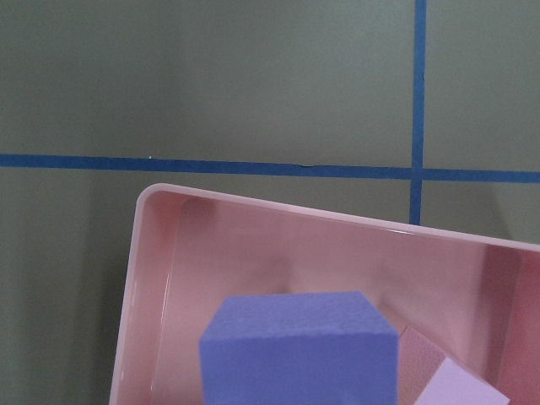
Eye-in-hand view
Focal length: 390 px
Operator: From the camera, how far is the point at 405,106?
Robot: 13.2 inches
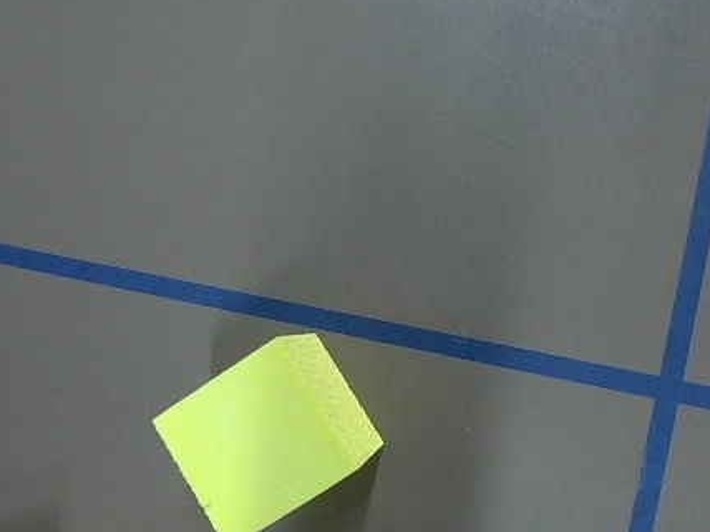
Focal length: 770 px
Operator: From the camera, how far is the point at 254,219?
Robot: 14.5 inches
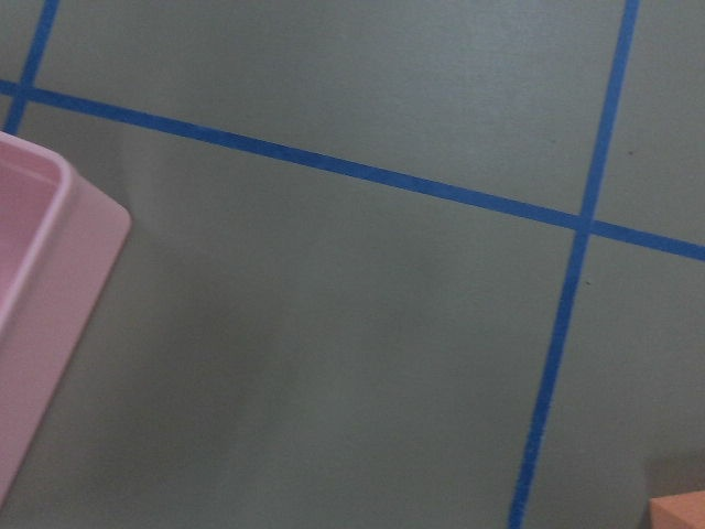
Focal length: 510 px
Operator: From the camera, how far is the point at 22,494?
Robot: 12.7 inches
